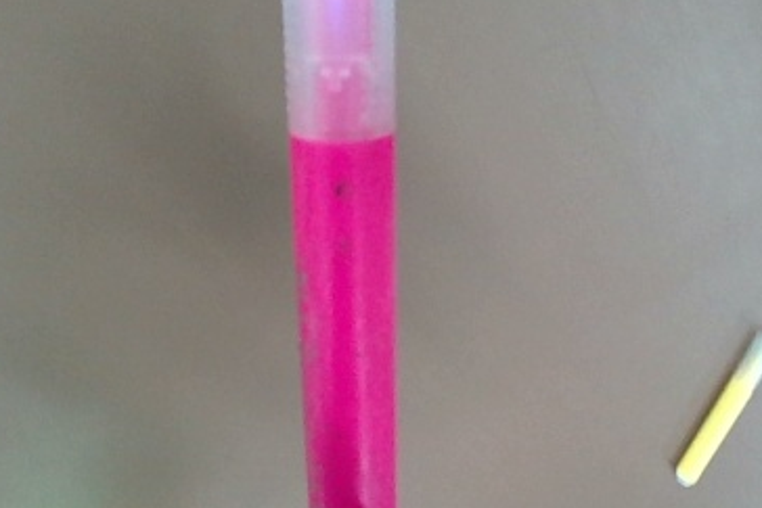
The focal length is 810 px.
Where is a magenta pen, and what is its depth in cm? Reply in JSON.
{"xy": [348, 345], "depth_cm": 11.3}
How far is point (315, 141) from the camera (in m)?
0.103
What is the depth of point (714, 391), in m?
0.539
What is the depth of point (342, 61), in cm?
9.8
